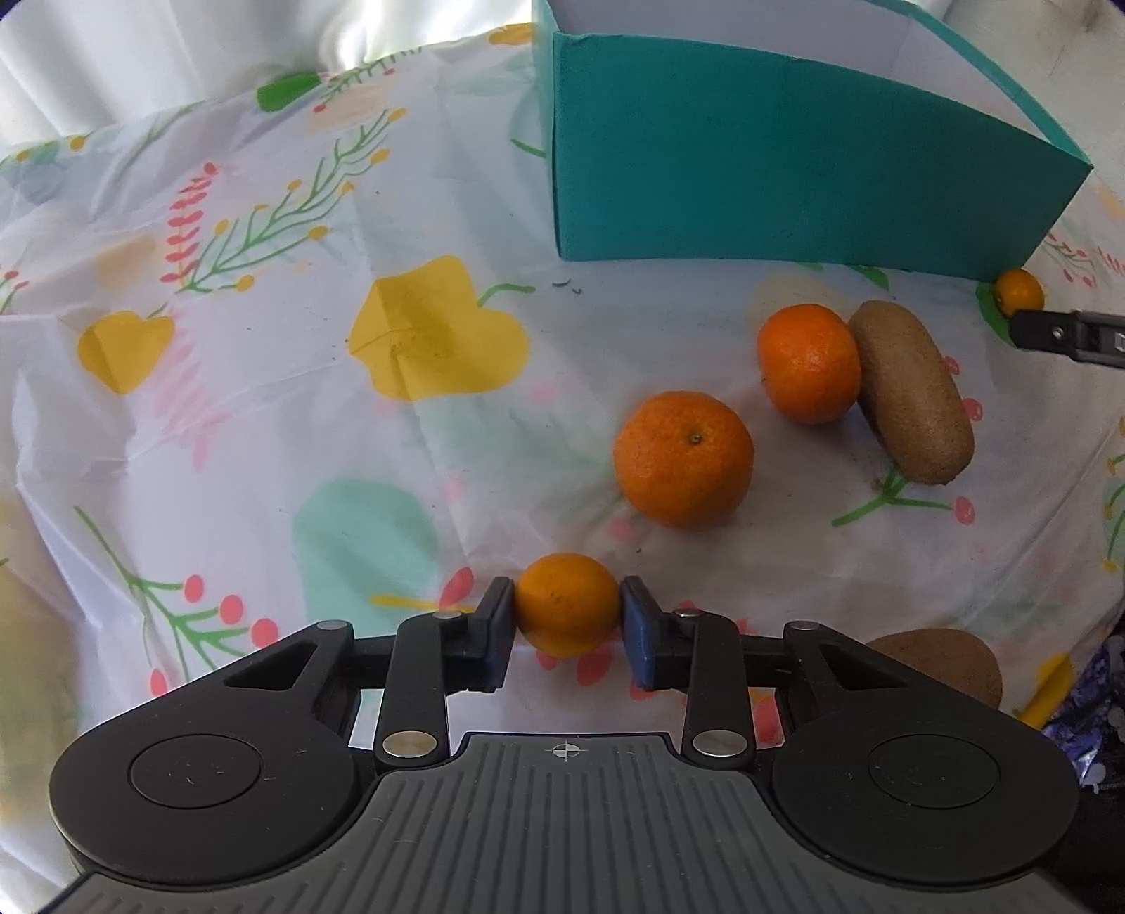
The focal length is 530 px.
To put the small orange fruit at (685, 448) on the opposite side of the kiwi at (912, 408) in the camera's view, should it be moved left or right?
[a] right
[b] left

a

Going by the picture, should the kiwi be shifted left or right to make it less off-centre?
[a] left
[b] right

a

